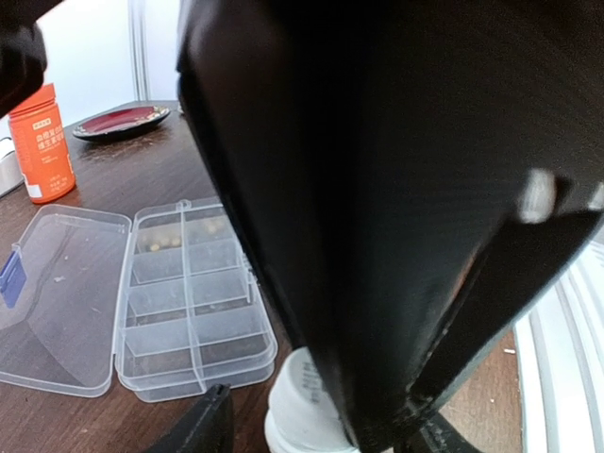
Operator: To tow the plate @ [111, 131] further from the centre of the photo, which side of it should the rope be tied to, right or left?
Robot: Left
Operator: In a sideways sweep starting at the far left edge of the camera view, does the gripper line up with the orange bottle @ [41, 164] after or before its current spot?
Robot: Before
